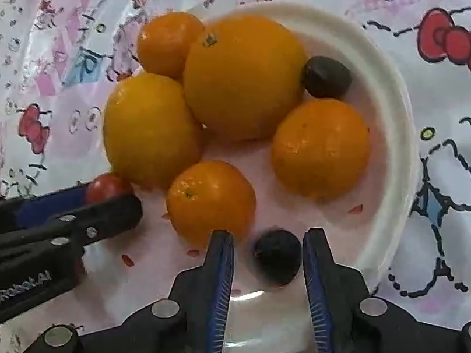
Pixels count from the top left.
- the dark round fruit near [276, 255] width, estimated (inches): 0.9
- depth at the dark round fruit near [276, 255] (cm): 14.1
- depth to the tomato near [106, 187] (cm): 18.2
